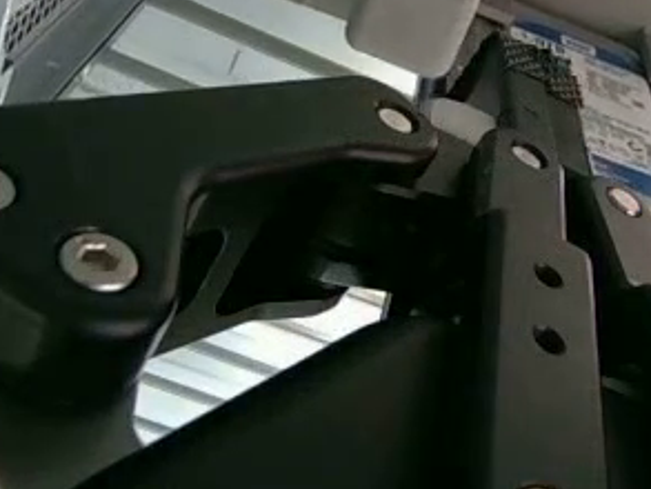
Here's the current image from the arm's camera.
### depth from camera for the surface at (x=214, y=238)
About 0.101 m

### Is the surface at (x=34, y=352) nearer the camera than the surface at (x=303, y=47), or is it the reverse?
The surface at (x=34, y=352)

### Is the surface at (x=347, y=98) nearer the camera than the surface at (x=74, y=330), or is it the reverse?
The surface at (x=74, y=330)

### Give the 3D distance separating the surface at (x=34, y=352) and the surface at (x=194, y=212).
About 0.025 m

### What's the distance to the surface at (x=125, y=298) from the camera position?
About 0.074 m

